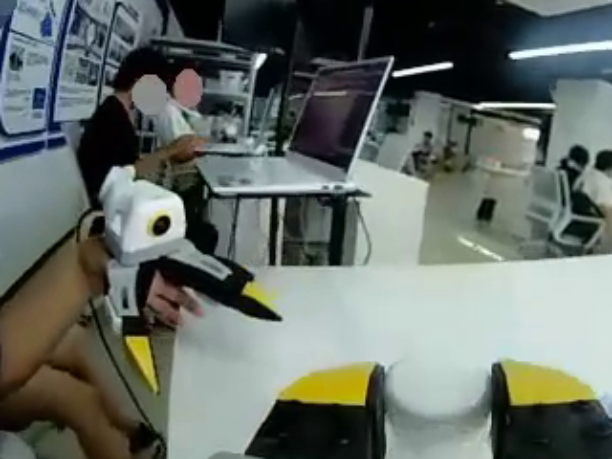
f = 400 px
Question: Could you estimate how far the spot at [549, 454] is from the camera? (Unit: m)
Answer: Close to 0.060 metres.

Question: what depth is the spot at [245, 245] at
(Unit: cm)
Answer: 191.6 centimetres or so.

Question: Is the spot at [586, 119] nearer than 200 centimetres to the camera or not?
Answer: Nope.

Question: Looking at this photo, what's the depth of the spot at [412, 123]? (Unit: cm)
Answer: The depth is 506.5 centimetres.

